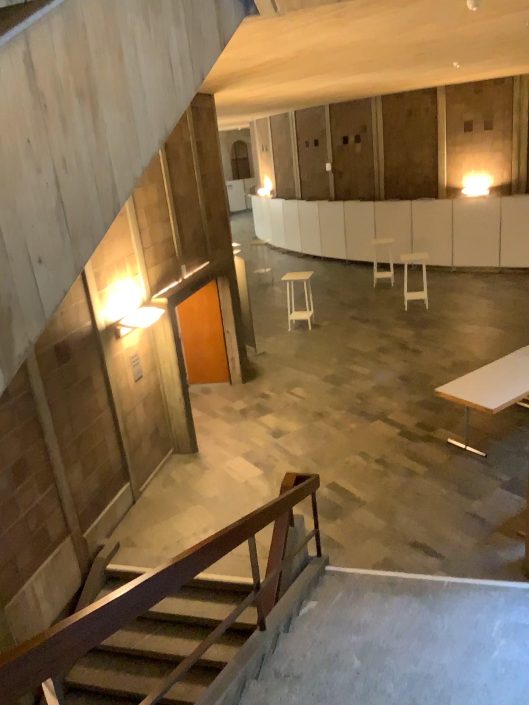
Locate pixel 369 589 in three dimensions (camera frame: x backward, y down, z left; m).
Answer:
(-4.54, 1.89, -0.82)

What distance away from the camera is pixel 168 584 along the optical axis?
236 centimetres

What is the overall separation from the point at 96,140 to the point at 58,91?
0.27 m

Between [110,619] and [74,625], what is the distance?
0.17 m

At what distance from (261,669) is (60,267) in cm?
257

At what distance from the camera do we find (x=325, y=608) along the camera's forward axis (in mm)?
4258

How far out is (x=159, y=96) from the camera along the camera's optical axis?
2.82 meters

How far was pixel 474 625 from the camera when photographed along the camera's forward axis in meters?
3.98

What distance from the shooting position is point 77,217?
84.6 inches

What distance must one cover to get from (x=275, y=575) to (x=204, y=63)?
3365 millimetres

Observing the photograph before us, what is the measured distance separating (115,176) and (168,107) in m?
0.67

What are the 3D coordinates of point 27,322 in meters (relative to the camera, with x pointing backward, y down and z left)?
(-1.88, -0.07, 0.75)

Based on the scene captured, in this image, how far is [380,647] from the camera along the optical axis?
3.71m

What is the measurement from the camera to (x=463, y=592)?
172 inches

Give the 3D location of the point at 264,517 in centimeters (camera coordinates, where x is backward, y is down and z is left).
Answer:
(-330, 97, -1)

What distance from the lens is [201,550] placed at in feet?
8.79

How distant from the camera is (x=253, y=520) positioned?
3205 mm
